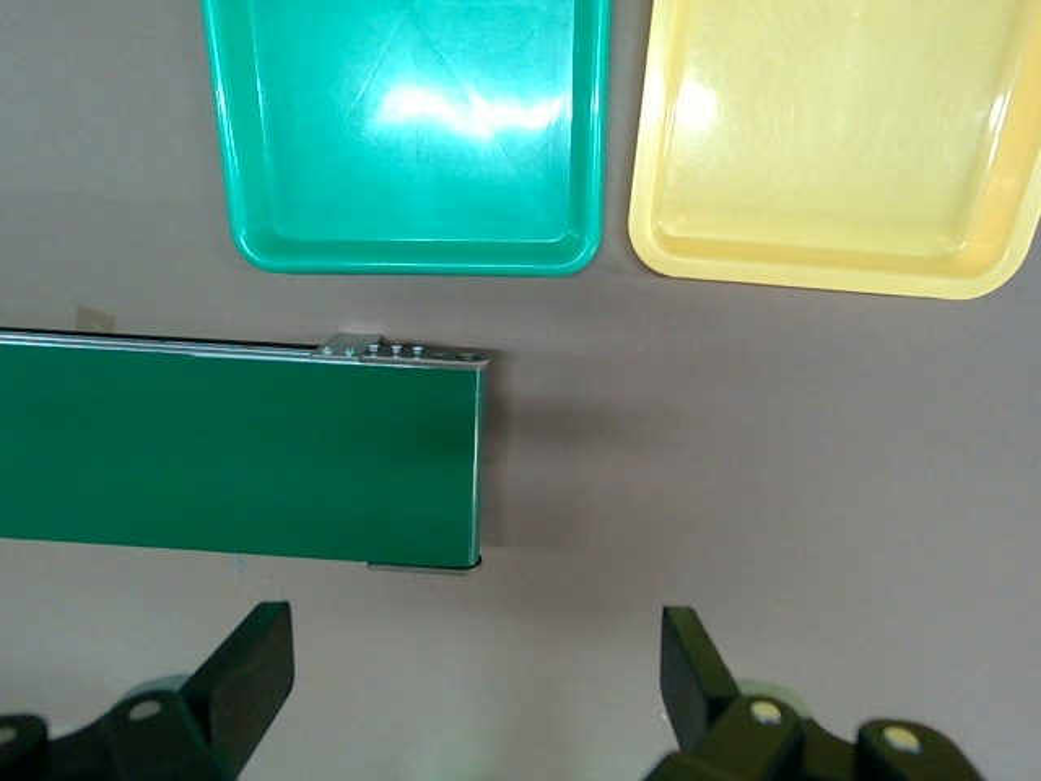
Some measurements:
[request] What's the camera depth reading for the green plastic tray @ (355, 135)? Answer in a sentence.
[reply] The camera is 42.8 centimeters from the green plastic tray @ (355, 135).
